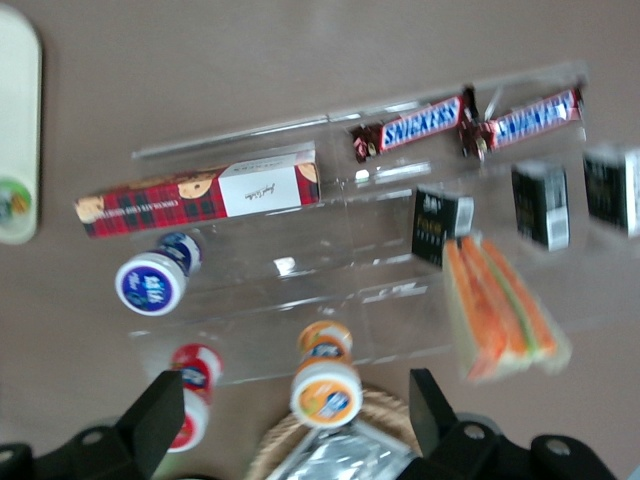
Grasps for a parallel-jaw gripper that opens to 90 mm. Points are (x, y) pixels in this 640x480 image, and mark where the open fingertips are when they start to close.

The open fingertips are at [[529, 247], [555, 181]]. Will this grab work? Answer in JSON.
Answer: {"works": false, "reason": "finger_hits_object"}

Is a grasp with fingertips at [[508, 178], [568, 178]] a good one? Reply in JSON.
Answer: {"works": true}

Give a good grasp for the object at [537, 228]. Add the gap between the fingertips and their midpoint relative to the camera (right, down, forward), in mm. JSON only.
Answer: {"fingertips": [[506, 200], [572, 194]], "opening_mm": 68, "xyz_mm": [221, -44, 393]}

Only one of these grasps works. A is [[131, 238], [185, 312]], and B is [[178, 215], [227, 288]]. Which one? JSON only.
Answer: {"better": "A", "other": "misses"}

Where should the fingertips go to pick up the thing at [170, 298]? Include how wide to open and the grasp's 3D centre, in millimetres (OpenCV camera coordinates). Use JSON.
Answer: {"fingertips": [[128, 247], [190, 304]], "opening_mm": 79, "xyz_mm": [-158, 35, 369]}

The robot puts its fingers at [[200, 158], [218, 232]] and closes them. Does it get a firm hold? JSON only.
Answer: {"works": true}

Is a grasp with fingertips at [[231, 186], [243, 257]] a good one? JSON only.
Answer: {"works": false, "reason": "finger_hits_object"}

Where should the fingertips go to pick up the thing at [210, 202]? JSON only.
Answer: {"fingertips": [[198, 169], [212, 223]]}

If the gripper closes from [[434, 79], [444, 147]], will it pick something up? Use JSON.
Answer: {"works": true}

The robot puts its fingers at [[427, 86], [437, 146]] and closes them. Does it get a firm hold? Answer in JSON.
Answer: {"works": true}

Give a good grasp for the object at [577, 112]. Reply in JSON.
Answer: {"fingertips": [[446, 147], [457, 69]]}

